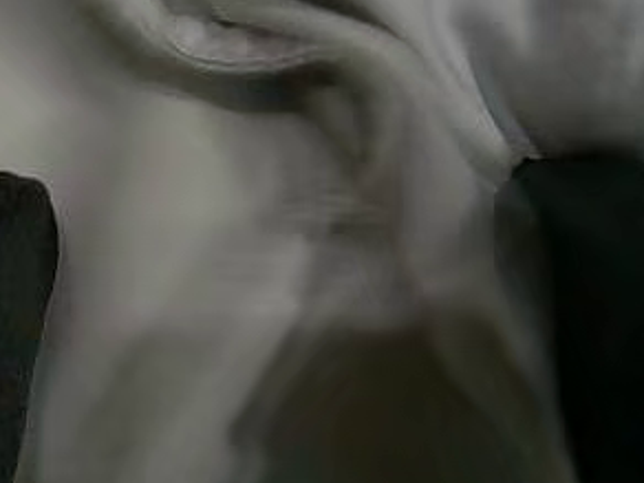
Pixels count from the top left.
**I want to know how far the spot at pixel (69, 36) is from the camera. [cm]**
10.5 cm.

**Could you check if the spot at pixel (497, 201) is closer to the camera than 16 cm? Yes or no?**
Yes.

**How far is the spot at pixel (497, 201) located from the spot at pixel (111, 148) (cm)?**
4.5 cm.

